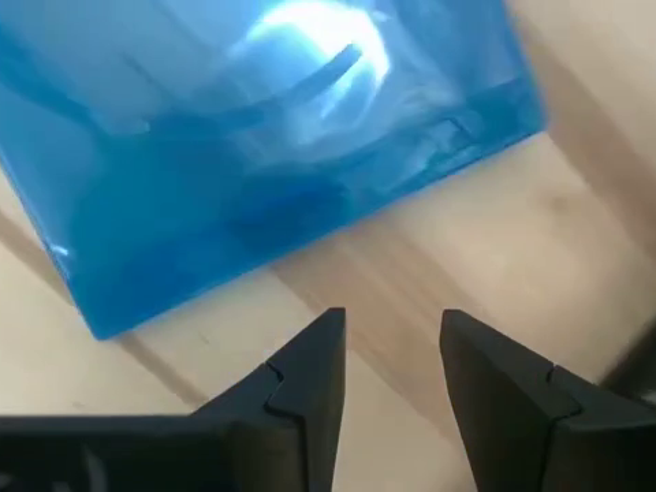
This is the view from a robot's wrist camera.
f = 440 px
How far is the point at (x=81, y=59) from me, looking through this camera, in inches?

Its depth is about 4.6 inches.

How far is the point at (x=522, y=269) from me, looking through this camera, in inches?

Its depth is about 5.5 inches.

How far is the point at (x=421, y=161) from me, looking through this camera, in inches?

Its depth is about 4.9 inches.

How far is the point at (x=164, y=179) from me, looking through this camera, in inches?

Its depth is about 4.7 inches.

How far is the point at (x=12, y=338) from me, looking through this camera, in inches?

Its depth is about 4.9 inches.

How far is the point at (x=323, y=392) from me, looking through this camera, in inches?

Its depth is about 2.9 inches.

